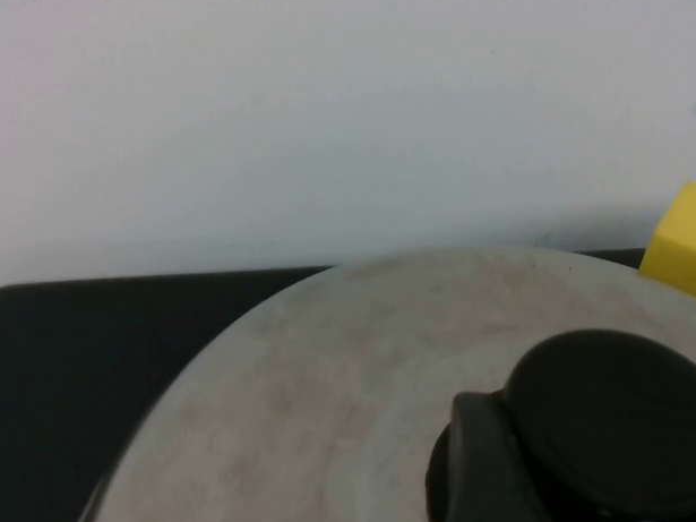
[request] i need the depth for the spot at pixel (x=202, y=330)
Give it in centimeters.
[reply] 26.7cm
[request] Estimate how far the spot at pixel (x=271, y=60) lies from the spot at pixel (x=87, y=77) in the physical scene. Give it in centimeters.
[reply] 6.4cm
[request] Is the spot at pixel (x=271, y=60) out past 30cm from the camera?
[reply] no
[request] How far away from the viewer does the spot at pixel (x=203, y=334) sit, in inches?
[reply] 10.5in
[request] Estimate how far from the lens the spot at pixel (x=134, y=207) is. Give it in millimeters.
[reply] 271mm
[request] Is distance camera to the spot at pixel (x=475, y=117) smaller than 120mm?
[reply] no
